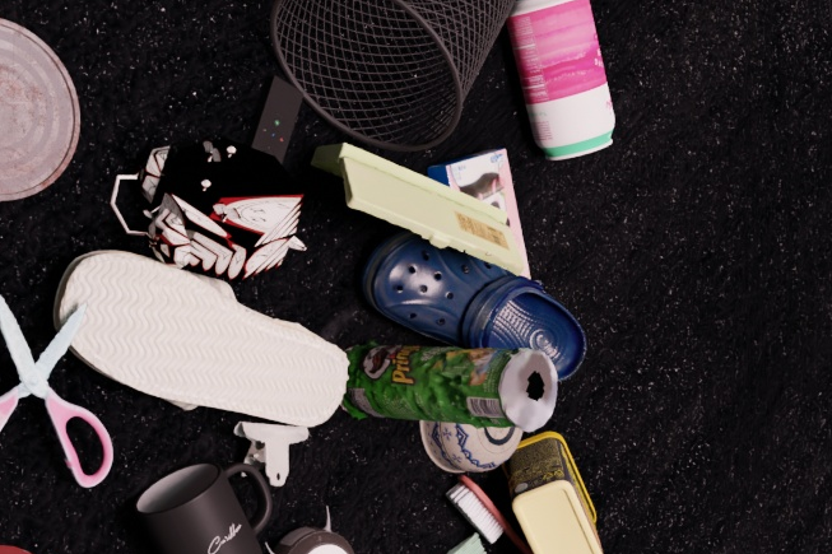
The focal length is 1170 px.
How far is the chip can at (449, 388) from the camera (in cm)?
105.1
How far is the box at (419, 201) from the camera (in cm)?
106.9
